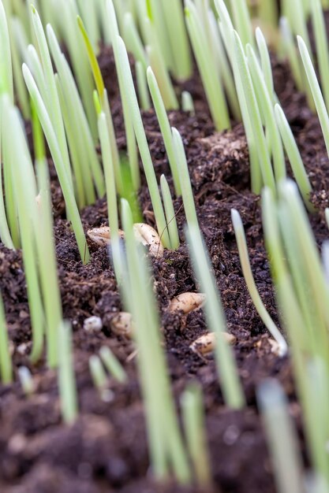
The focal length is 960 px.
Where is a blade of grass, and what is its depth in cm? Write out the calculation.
Pixel: (142, 141)
Endpoints: (118, 37), (166, 245)
Size in the image = √((166 - 118)² + (245 - 37)²) = 213 px
Physical size ≈ 3.5 cm
Depth = focal length · physical size / size in the image = 960 · 3.5 / 213 = 15.8 cm
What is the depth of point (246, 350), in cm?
14.4
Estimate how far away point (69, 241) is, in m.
0.16
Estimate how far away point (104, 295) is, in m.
0.14
